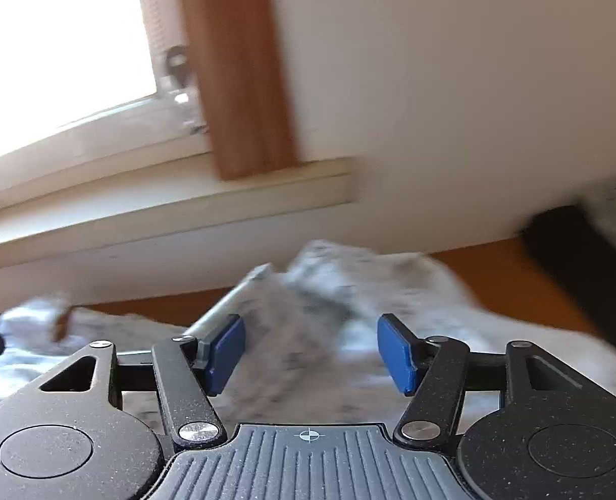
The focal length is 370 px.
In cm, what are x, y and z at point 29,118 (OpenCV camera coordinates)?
(-35.3, -16.4, 36.8)

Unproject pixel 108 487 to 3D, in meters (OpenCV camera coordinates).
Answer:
(-0.029, 0.035, 0.042)

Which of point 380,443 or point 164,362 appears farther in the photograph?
point 164,362

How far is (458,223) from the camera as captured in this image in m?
0.377

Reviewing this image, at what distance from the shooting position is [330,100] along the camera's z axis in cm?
33.4

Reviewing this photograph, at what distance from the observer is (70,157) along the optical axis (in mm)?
348

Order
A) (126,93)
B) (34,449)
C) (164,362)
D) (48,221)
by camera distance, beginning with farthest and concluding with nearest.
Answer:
(126,93), (48,221), (164,362), (34,449)

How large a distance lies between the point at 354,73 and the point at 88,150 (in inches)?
11.09

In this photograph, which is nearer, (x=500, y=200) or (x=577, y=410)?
(x=577, y=410)

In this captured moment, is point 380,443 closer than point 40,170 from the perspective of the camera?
Yes

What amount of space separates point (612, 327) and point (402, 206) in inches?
9.17

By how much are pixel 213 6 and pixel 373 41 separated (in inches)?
5.94

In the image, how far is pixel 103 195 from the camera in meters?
0.319

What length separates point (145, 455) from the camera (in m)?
0.050

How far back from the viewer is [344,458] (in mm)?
53

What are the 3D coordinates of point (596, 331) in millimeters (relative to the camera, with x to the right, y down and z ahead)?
(237, 69, 244)

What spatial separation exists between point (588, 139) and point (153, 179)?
47.9 centimetres

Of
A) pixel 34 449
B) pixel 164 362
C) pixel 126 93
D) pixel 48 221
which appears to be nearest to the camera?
pixel 34 449

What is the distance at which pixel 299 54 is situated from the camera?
0.315 metres

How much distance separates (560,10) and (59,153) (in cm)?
58.4

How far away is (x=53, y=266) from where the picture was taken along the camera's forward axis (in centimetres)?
35.0

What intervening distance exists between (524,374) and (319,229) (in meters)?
0.296

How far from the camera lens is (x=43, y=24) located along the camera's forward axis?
12.95 inches
